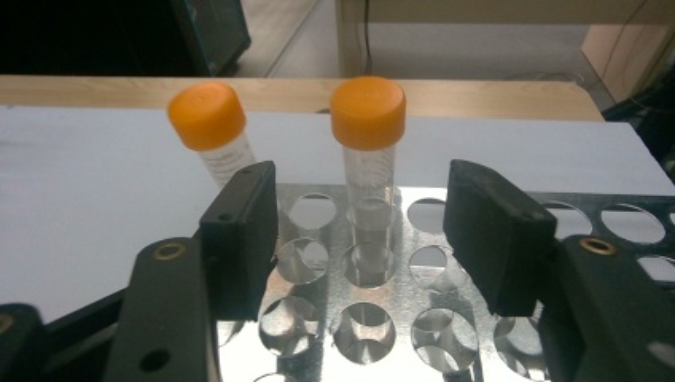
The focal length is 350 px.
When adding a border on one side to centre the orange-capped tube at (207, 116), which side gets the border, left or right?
left

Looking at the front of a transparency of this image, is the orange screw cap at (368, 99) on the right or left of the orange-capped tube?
right

